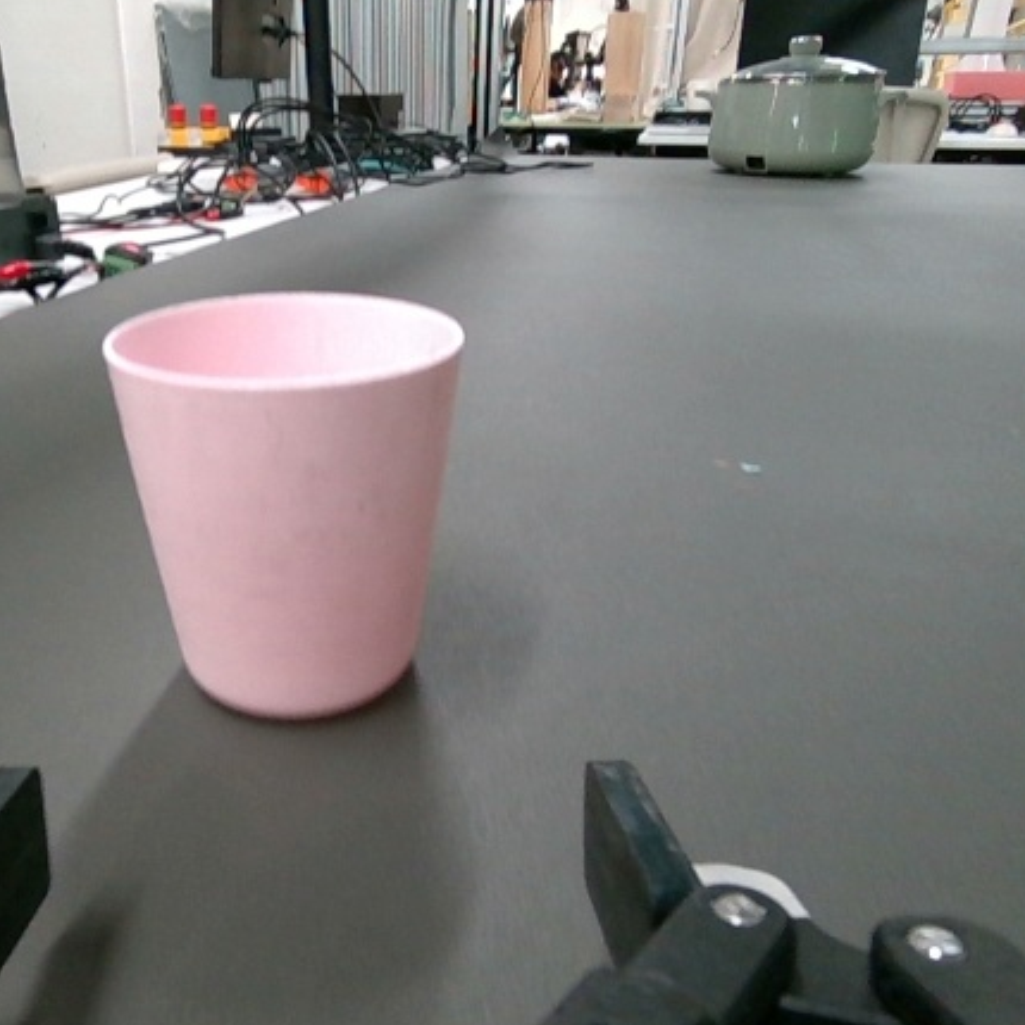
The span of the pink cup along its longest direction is 0.10 meters.
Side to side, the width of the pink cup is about 0.06 meters.
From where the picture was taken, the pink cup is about 0.17 meters away.
